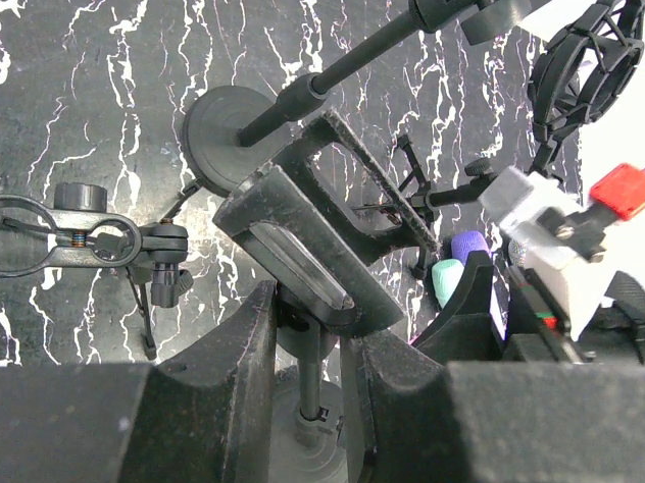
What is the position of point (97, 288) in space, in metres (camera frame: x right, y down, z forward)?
(-0.184, 0.039, 0.320)

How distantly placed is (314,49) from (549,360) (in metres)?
0.396

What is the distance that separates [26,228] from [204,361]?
29.8 centimetres

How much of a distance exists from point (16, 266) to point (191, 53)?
0.776 ft

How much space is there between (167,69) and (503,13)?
298 millimetres

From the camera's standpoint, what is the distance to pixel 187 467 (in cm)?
4.6

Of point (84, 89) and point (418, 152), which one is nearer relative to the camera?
point (84, 89)

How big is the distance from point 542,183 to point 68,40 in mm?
362

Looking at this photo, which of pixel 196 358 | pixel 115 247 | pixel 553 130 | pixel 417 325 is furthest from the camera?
pixel 417 325

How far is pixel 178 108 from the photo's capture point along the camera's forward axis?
1.189 ft

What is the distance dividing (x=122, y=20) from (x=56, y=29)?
5.3 cm

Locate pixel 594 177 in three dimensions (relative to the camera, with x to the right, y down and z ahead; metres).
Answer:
(0.507, -0.119, 0.749)

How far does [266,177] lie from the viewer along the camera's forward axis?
84mm

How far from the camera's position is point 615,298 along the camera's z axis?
0.716ft

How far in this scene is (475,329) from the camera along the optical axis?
252 millimetres

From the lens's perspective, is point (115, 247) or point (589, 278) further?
point (589, 278)

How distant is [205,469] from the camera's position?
0.174 ft

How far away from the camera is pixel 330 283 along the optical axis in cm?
10.9

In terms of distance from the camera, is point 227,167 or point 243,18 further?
point 243,18

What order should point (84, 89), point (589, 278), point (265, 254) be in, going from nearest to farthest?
point (265, 254) < point (589, 278) < point (84, 89)

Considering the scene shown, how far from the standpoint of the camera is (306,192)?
0.098 meters

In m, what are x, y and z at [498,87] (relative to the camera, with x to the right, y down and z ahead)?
(0.273, -0.239, 0.623)

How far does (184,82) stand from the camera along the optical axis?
367mm
